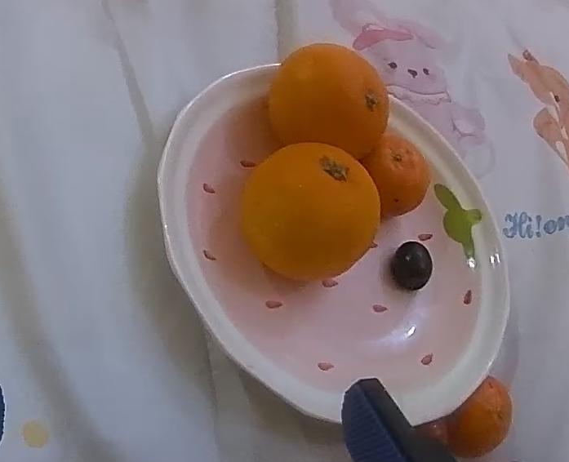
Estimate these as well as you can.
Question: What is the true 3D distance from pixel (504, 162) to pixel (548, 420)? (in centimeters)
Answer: Close to 17.2 cm.

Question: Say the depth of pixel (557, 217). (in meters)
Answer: About 0.319 m.

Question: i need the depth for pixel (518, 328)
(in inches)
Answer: About 11.0 in from the camera.

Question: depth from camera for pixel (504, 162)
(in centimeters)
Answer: It's roughly 33.0 cm from the lens.

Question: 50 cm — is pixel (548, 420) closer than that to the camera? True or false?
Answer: true

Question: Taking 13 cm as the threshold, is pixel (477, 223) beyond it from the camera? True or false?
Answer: true

